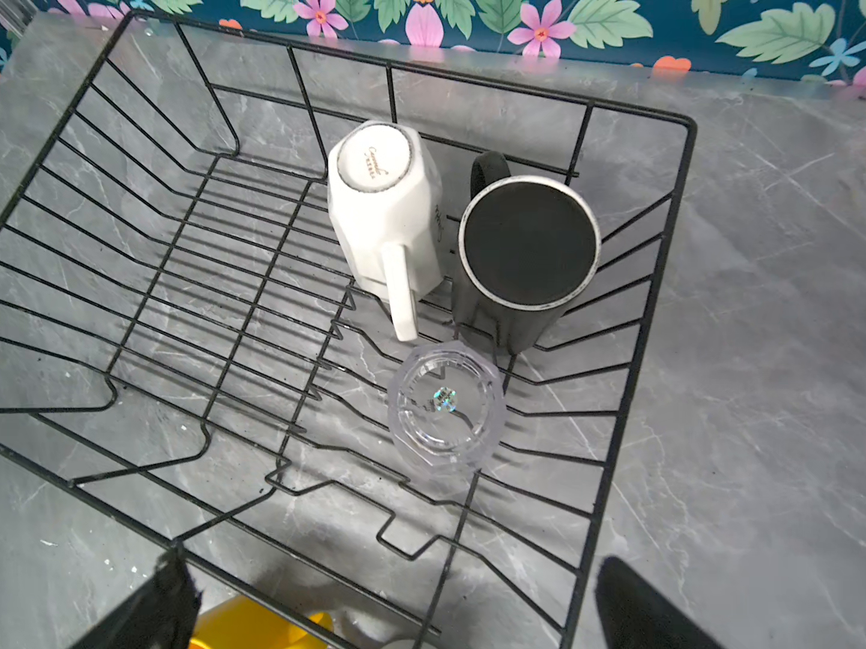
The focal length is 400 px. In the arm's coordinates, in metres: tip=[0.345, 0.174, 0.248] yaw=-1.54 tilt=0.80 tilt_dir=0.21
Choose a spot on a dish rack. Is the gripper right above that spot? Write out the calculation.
Dish rack: at (175, 326)
Spot straight below the gripper: (440, 515)
Error right in the picture ≈ -0.250 m
Error up in the picture ≈ 0.160 m
Picture right, in the arm's axes = (cos(yaw), sin(yaw)) = (cos(-1.54), sin(-1.54)) = (0.031, -1.000)
Picture up, in the arm's axes = (-sin(yaw), cos(yaw)) = (1.000, 0.031)
Move = error right * picture right + error up * picture up = -0.250 * (0.031, -1.000) + 0.160 * (1.000, 0.031) = (0.152, 0.255) m
Target = tip + move = (0.345, 0.174) + (0.152, 0.255) = (0.497, 0.429) m
Distance to move = sqrt(0.152^2 + 0.255^2) = 0.297 m
Lined up (within 0.02 m)? 0.297 >= 0.02, so no
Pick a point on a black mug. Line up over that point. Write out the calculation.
Black mug: at (527, 236)
Spot straight below the gripper: (440, 515)
Error right in the picture ≈ 0.062 m
Error up in the picture ≈ 0.146 m
Picture right, in the arm's axes = (cos(yaw), sin(yaw)) = (cos(-1.54), sin(-1.54)) = (0.031, -1.000)
Picture up, in the arm's axes = (-sin(yaw), cos(yaw)) = (1.000, 0.031)
Move = error right * picture right + error up * picture up = 0.062 * (0.031, -1.000) + 0.146 * (1.000, 0.031) = (0.148, -0.057) m
Target = tip + move = (0.345, 0.174) + (0.148, -0.057) = (0.493, 0.117) m
Distance to move = sqrt(0.148^2 + (-0.057)^2) = 0.159 m
Lined up before moving (within 0.02 m)? 0.159 >= 0.02, so no
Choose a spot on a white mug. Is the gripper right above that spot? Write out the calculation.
White mug: at (383, 171)
Spot straight below the gripper: (440, 515)
Error right in the picture ≈ -0.017 m
Error up in the picture ≈ 0.185 m
Picture right, in the arm's axes = (cos(yaw), sin(yaw)) = (cos(-1.54), sin(-1.54)) = (0.031, -1.000)
Picture up, in the arm's axes = (-sin(yaw), cos(yaw)) = (1.000, 0.031)
Move = error right * picture right + error up * picture up = -0.017 * (0.031, -1.000) + 0.185 * (1.000, 0.031) = (0.184, 0.023) m
Target = tip + move = (0.345, 0.174) + (0.184, 0.023) = (0.529, 0.197) m
Distance to move = sqrt(0.184^2 + 0.023^2) = 0.185 m
Lined up (within 0.02 m)? 0.185 >= 0.02, so no
